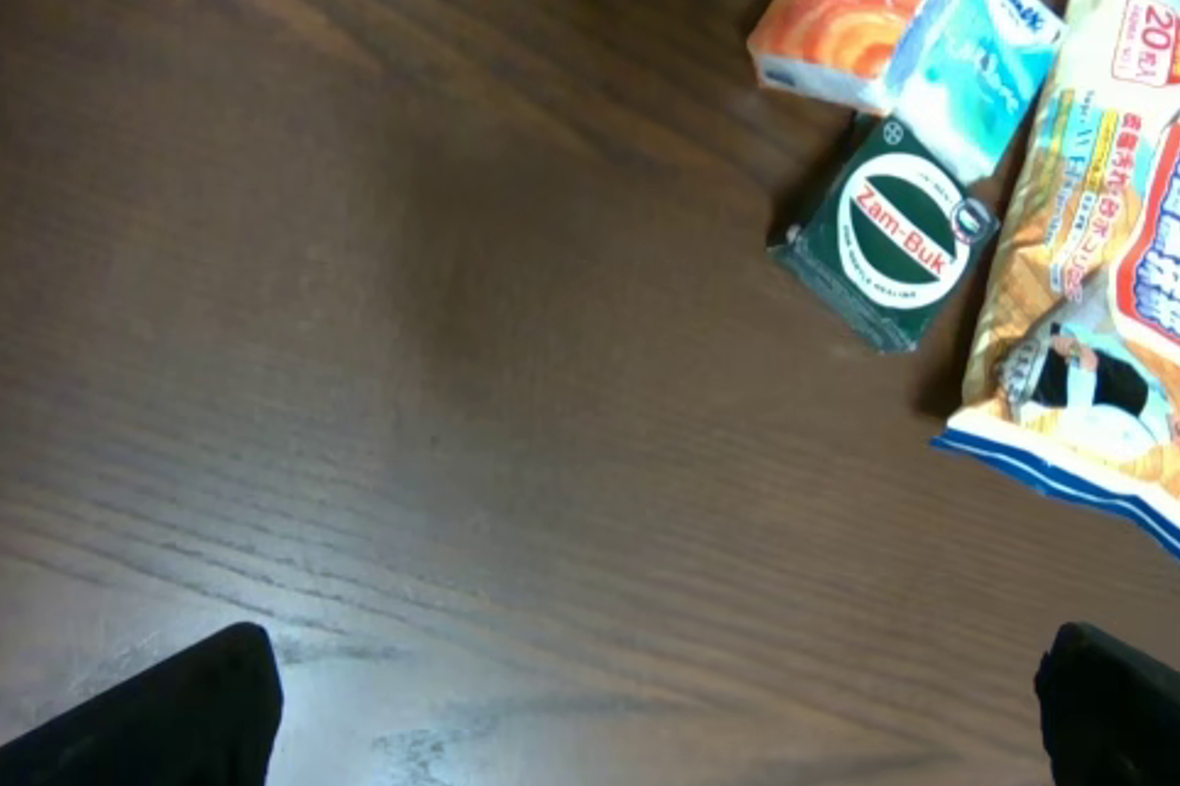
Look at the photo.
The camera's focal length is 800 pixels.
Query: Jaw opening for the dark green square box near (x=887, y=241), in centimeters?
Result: ~6.0 centimeters
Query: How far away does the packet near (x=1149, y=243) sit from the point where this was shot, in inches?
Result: ~11.8 inches
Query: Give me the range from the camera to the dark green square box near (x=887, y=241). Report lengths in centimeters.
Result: ~28.5 centimeters
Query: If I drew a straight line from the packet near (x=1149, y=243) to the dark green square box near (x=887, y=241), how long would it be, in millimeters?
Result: ~106 millimeters
